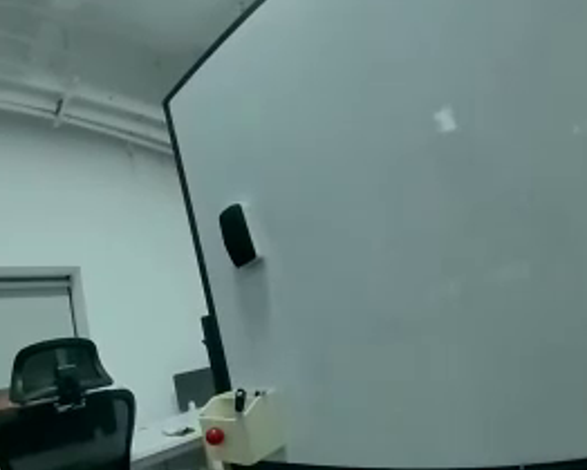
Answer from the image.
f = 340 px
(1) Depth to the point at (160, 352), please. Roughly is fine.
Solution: 2.0 m
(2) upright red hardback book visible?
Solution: no
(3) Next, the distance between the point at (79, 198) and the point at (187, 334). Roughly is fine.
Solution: 1.2 m
